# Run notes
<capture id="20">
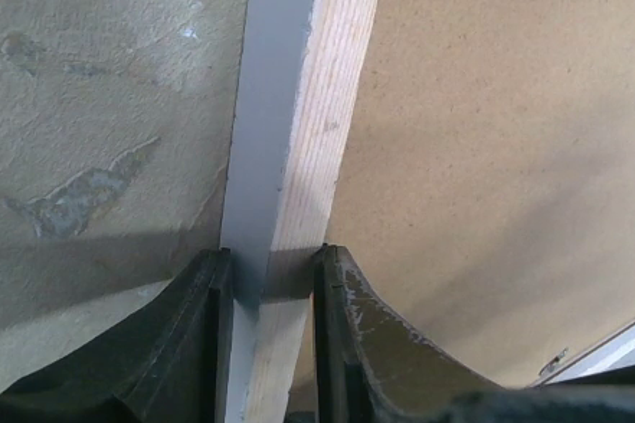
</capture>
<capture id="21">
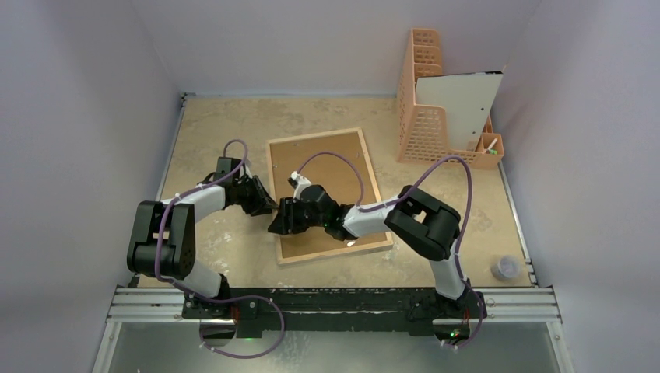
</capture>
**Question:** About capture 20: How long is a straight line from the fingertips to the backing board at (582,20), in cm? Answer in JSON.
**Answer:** {"result_cm": 11.6}

